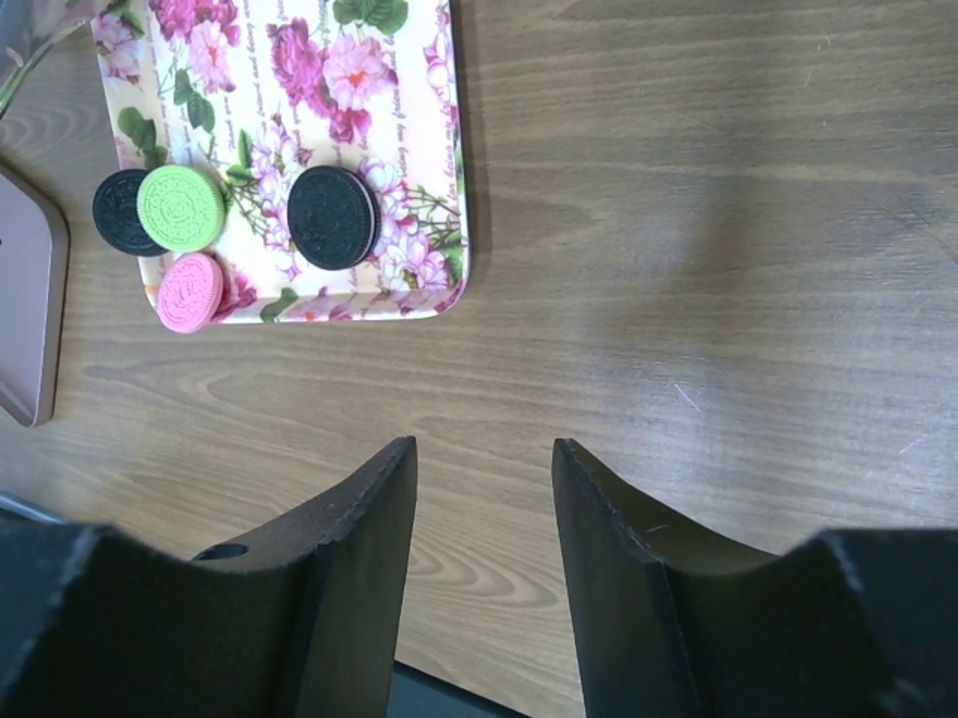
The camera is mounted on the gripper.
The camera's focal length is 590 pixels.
Query: Robot gripper fingers open to 10 cm: is the green round cookie at (181, 210) too wide to fit between them?
A: Yes
B: No
Result: B
Query: If the black cookie at (331, 210) were picked up and set down at the green round cookie at (181, 210), which way would it have moved across the image: left or right?
A: left
B: right
Result: A
Query: Which way, up or down in the image, would the pink cookie at (190, 290) have to slide to end up at the floral tray at (247, 90)?
A: down
B: up
Result: B
Query: In the image, is the black cookie at (331, 210) down or up with respect to the floral tray at (247, 90)?
A: down
B: up
Result: A
